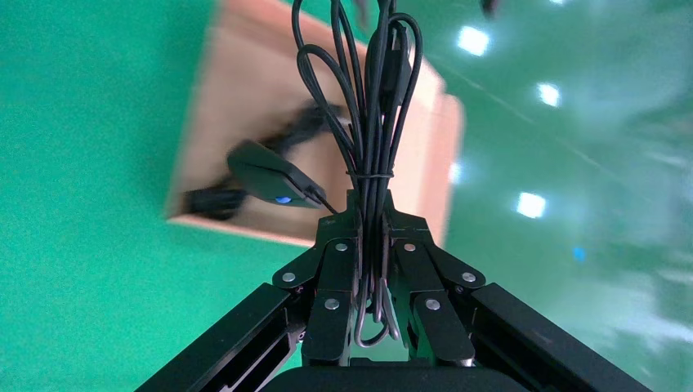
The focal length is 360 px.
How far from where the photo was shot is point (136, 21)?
337 millimetres

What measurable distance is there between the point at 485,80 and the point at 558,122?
0.259 metres

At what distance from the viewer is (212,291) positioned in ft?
1.234

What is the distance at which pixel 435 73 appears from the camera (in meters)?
0.558

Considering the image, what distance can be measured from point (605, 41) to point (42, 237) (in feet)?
3.823

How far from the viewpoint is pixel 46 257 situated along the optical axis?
0.990ft

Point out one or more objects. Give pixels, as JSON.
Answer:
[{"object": "cord", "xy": [213, 200]}]

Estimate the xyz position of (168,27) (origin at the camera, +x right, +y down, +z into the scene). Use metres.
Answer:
(-0.179, -0.172, 0.352)

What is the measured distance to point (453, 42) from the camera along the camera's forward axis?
1.903ft

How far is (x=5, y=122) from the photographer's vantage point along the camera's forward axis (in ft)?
0.944

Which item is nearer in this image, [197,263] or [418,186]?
[197,263]

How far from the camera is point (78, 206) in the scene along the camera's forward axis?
0.313 m

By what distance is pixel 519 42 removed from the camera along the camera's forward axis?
68.3 cm

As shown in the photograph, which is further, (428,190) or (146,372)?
(428,190)

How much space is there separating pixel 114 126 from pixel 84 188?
6.1 cm

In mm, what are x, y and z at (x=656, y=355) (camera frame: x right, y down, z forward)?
(963, 488, 1105)

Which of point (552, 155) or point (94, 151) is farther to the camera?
point (552, 155)

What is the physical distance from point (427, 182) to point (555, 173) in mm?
396
